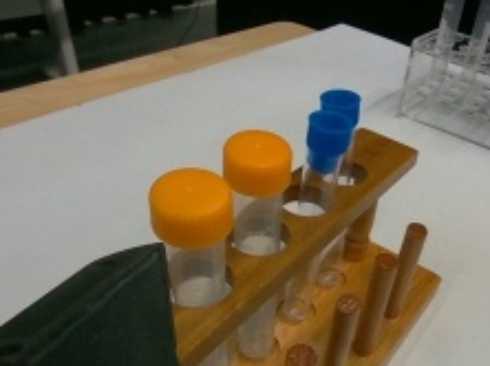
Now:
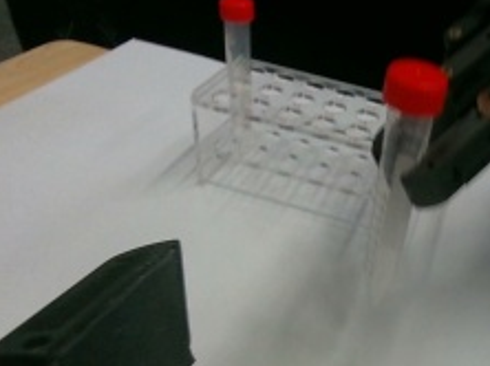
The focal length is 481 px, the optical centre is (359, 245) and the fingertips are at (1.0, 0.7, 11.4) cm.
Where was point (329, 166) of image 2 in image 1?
out of view
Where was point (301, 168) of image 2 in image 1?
[484, 110]
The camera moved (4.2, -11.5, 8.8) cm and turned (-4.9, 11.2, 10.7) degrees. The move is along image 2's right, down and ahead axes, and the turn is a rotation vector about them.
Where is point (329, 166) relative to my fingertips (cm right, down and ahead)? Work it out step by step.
In image 1: out of view, so can't triangulate
Depth ≈ 34.5 cm
Right of the camera = (x - centre x) × depth / focal length = (329 - 359) × 34.5 / 481 = -2.2 cm
Down from the camera = (y - centre y) × depth / focal length = (166 - 245) × 34.5 / 481 = -5.7 cm
From the fingertips = (right, down, depth) - fingertips = (-2.2, -5.7, 34.5) - (1.0, 0.7, 11.4) = (-3.2, -6.4, 23.1) cm
Is that point where the fingertips would close? no
